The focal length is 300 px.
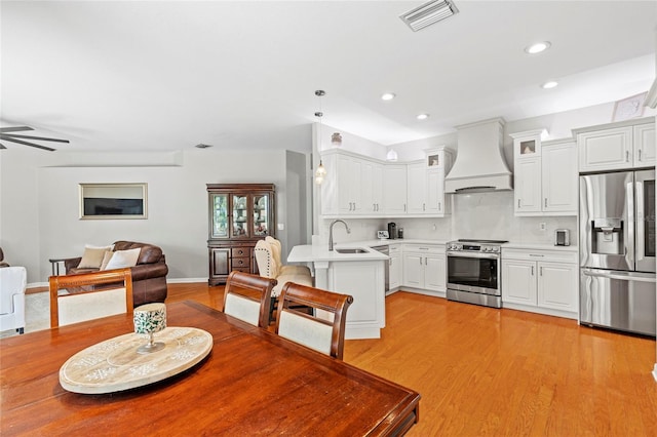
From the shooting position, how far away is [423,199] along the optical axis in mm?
4977

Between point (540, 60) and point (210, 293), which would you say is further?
point (210, 293)

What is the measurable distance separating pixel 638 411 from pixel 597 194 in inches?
88.6

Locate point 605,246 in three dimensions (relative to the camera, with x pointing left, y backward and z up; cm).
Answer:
(-302, -324, -31)

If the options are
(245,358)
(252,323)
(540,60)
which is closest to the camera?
(245,358)

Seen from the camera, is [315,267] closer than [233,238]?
Yes

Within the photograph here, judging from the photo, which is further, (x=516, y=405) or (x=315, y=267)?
(x=315, y=267)

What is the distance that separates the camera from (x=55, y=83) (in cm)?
304

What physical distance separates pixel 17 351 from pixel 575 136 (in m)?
5.10

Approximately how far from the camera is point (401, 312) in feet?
13.0

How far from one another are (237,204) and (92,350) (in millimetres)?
4834

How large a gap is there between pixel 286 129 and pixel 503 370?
410 cm

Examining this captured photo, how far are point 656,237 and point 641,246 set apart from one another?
0.49 feet

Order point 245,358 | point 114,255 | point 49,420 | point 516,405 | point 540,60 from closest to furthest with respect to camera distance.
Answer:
point 49,420, point 245,358, point 516,405, point 540,60, point 114,255

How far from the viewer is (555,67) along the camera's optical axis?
2.85m

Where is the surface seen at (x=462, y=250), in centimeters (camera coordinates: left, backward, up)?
(-197, -437, -48)

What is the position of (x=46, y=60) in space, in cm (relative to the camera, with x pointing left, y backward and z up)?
(245, -259, 138)

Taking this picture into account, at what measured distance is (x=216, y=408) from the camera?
83cm

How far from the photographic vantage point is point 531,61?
272 centimetres

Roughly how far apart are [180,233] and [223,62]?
4.45 metres

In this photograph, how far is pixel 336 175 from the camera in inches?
165

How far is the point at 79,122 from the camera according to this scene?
14.0 feet

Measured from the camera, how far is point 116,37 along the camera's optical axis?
227 cm
